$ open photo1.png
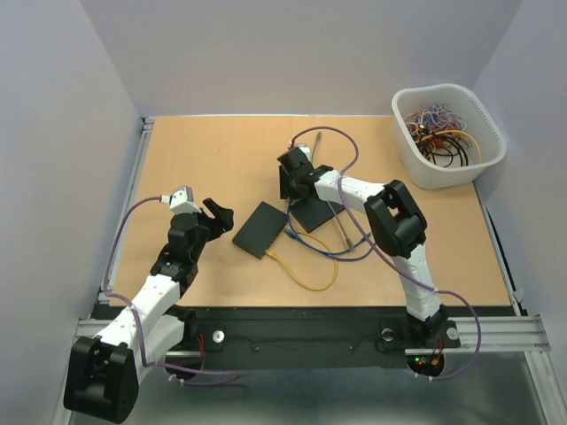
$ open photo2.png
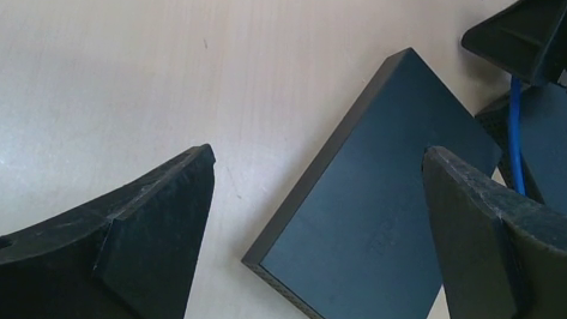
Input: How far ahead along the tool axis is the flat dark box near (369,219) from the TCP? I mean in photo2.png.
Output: 29 mm
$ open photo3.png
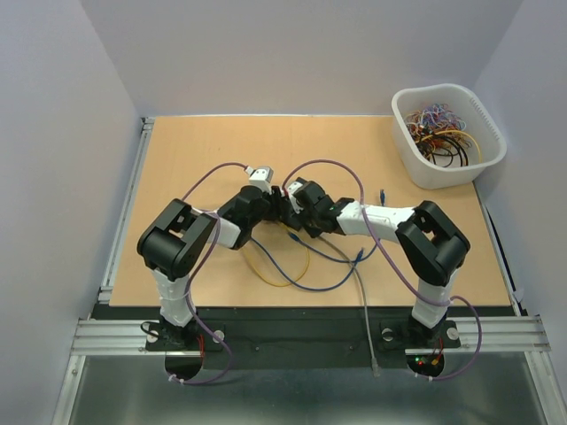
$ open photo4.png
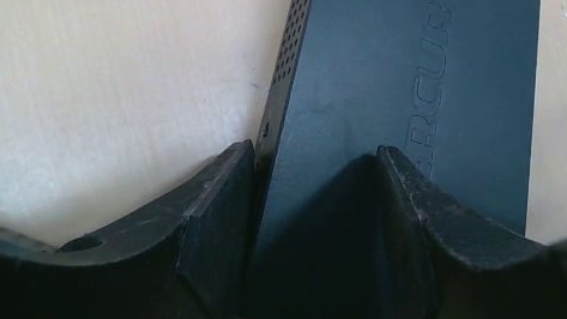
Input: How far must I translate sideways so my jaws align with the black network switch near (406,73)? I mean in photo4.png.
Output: 29 mm to the right
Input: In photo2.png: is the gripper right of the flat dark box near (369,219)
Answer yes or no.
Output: no
